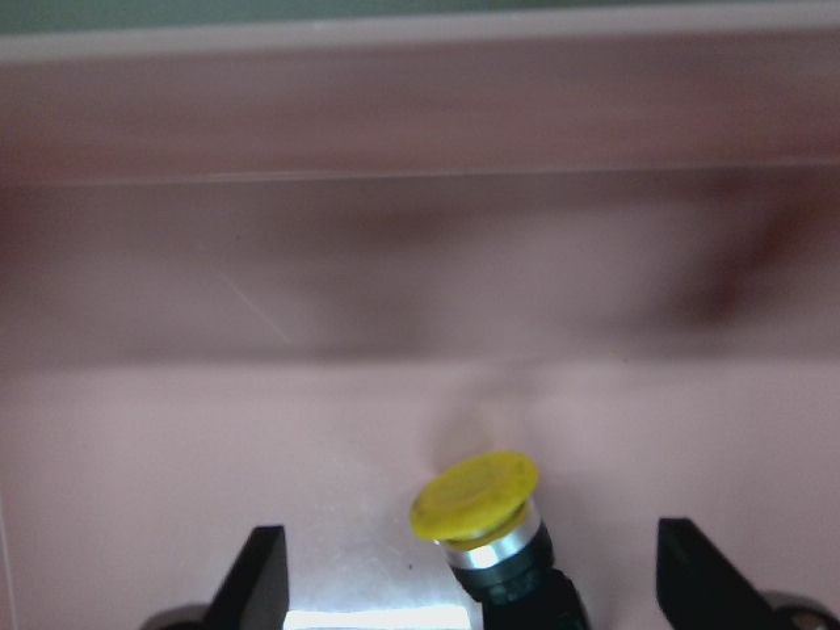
### What translation of the gripper, in its own frame, lands the fingertips on the yellow cap? Measure in millimetres.
2 right, 10 up, 1 forward

